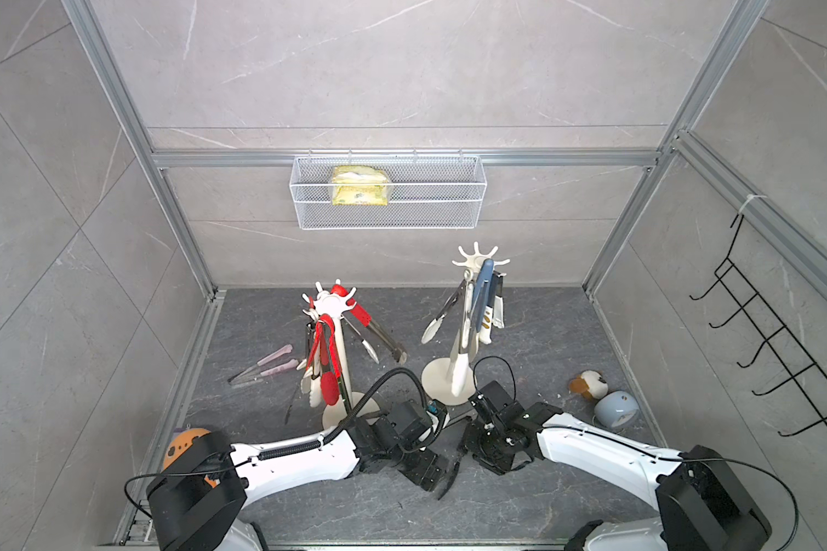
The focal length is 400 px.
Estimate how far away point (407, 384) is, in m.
1.01
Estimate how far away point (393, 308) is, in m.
1.19
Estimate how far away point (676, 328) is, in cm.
92.9
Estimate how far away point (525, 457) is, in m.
0.90
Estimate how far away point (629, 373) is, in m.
1.09
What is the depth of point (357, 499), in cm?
84.1
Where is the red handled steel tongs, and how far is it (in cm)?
(395, 351), 85.3 cm
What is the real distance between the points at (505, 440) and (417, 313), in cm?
56.5
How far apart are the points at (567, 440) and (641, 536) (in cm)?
14.8
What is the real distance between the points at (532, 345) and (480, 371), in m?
0.18
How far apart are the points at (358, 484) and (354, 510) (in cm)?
5.4
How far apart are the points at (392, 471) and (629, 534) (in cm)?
45.3
